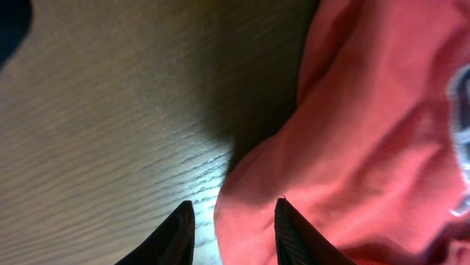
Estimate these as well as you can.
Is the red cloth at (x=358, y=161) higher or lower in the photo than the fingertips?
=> higher
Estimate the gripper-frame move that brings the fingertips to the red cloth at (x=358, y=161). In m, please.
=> right 0.059, up 0.012 and forward 0.025
